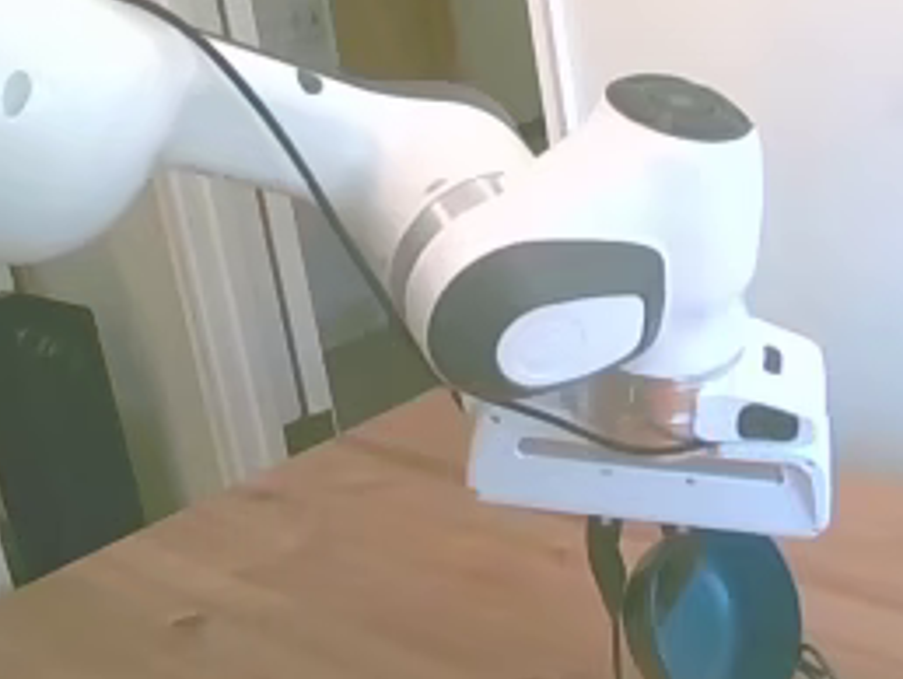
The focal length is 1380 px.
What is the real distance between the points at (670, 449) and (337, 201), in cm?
20.9
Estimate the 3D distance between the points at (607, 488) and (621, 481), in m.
0.010
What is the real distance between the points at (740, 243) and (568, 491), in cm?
19.2
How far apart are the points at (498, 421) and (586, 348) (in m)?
0.136
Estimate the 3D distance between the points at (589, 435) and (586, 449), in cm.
1.2
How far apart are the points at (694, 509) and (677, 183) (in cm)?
21.8
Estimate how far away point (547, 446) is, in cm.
73.4
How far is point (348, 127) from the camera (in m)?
0.647
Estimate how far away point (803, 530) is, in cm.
74.4
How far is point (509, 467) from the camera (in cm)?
74.2
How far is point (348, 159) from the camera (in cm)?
65.5
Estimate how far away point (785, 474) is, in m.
0.724
